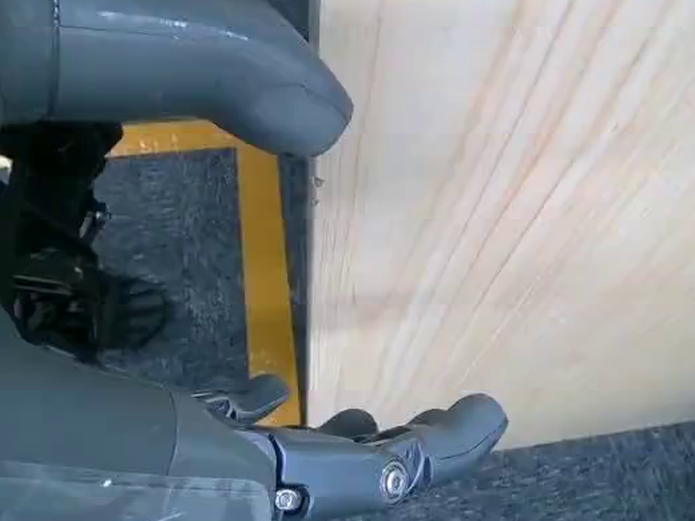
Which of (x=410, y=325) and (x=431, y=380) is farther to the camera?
(x=431, y=380)

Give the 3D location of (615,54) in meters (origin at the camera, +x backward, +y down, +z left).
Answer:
(-0.147, -0.053, -0.068)

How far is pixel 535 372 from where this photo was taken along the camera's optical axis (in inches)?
16.44

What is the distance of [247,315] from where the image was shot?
0.75m

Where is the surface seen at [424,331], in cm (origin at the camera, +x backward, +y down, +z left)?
(-30.5, 3.8, -4.1)

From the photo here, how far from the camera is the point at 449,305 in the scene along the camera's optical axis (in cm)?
27.8

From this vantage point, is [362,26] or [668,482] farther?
[668,482]

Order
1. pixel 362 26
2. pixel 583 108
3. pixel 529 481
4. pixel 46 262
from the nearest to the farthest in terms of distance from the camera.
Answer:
1. pixel 362 26
2. pixel 583 108
3. pixel 46 262
4. pixel 529 481

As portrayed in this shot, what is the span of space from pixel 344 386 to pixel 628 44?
0.27m

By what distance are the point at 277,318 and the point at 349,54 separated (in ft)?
2.09

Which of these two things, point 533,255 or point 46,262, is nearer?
point 533,255

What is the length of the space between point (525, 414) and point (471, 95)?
0.47 metres

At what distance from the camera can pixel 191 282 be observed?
2.484 ft

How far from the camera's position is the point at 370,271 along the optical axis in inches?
9.18

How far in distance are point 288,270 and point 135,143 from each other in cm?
30.1

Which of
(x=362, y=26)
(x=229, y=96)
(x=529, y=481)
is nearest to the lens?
(x=229, y=96)

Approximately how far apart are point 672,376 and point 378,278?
0.39 metres

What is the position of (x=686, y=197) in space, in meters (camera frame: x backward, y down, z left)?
(-0.219, -0.024, -0.130)

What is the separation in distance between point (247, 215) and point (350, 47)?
69.7 cm

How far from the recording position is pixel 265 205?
0.83 metres

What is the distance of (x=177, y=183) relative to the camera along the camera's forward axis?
0.82 meters

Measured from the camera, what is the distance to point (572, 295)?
293 mm

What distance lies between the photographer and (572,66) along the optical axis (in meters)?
0.15
